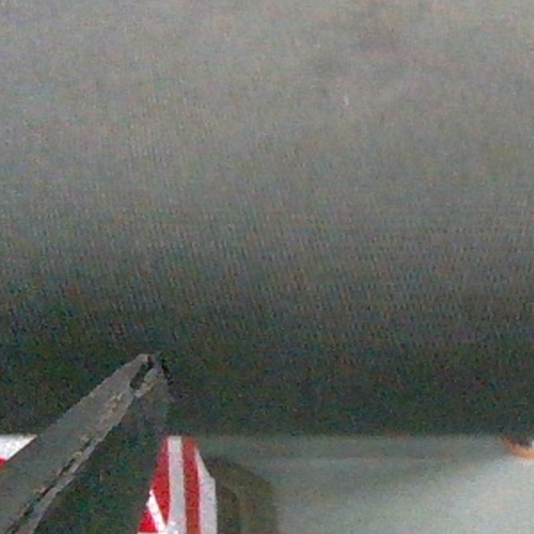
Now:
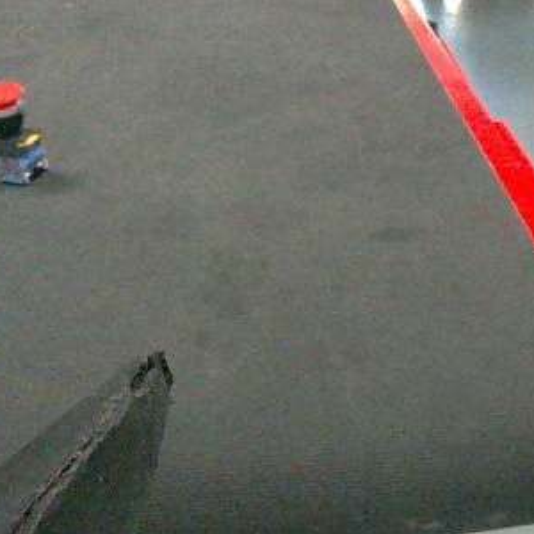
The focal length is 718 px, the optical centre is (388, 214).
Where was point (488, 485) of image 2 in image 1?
out of view
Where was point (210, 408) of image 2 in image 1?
[348, 136]
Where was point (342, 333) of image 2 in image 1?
out of view
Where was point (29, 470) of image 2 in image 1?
on the gripper
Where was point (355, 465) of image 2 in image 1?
out of view
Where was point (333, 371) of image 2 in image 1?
out of view
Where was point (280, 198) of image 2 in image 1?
out of view
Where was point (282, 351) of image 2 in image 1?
[468, 83]
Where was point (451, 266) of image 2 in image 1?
out of view
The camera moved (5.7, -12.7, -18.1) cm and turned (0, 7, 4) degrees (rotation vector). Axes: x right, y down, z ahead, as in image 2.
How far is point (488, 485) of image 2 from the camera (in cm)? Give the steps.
In image 1: out of view, so can't triangulate
Depth by eye: about 38.4 cm
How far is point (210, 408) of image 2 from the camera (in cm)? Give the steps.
In image 1: (348, 136)
Lens distortion: small
With the camera's turn undone = (348, 136) rotated by (0, -7, -4) degrees = (254, 141)
Shift in y = 141 - 408 = -267 px
Pixels from centre = 141 - 214 = -73 px
Depth = (focal length * move down - pixels from centre * move ahead) / shift = (718 * (-12.7) - (-73) * (-18.1)) / (-267) = (-9118.6 - 1321.3) / (-267) = -10439.9 / (-267) = 39.1 cm
